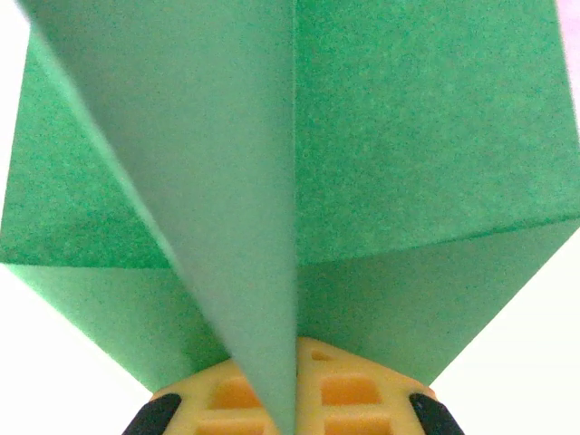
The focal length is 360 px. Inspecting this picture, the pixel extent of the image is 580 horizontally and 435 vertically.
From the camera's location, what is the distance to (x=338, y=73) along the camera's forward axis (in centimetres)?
6.3

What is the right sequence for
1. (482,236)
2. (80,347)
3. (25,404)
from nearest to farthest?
(482,236), (80,347), (25,404)

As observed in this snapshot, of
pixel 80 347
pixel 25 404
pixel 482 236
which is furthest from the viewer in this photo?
pixel 25 404

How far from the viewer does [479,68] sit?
0.202 feet

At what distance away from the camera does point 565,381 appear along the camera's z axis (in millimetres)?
145

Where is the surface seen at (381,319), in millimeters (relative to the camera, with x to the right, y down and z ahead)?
(20, 21, 78)

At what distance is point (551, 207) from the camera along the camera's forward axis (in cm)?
5.7

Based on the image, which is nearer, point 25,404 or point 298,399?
point 298,399

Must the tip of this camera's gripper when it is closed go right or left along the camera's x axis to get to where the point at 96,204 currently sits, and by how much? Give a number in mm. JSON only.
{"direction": "left", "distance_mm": 32}

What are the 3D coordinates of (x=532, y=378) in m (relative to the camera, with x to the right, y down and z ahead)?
(0.102, 0.066, 0.148)

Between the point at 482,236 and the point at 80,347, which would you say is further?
the point at 80,347

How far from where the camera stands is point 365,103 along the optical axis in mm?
62

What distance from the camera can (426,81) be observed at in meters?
0.062

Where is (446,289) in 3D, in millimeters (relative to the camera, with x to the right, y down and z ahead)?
(31, 13, 69)

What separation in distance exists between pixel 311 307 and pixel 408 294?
0.019 meters

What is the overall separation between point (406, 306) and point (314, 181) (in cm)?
3.4

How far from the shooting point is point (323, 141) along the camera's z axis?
0.061m

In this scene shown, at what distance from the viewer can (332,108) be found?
0.204 feet

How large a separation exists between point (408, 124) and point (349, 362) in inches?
1.95

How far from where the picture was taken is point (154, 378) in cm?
9.2

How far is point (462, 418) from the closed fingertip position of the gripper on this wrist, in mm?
116

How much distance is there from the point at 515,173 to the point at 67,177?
7.4 centimetres

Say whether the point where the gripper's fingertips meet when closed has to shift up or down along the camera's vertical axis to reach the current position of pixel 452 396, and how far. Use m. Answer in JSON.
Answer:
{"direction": "down", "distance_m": 0.044}

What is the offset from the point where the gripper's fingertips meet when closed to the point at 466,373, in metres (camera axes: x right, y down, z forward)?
(0.077, 0.032, 0.062)
